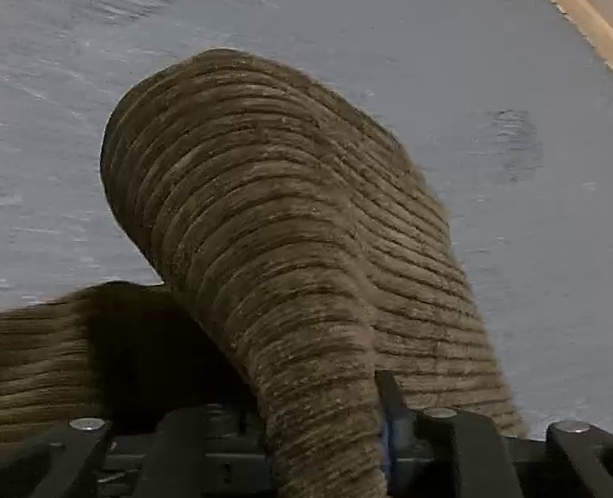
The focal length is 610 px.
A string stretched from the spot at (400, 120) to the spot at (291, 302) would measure 16.3 in.
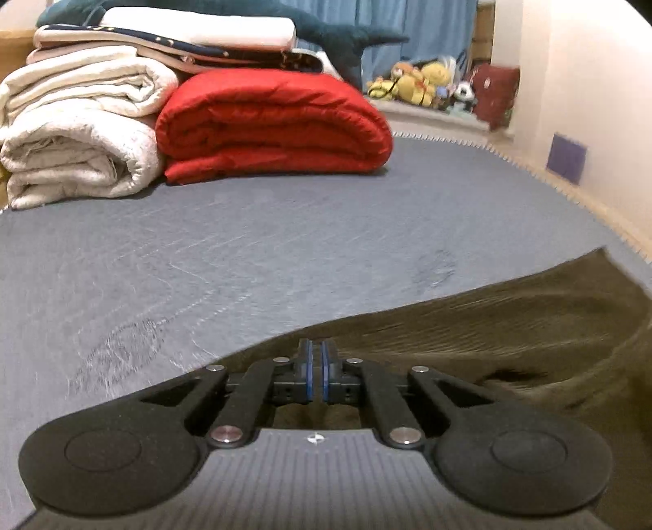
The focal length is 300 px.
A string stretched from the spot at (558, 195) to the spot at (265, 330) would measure 45.3 in.
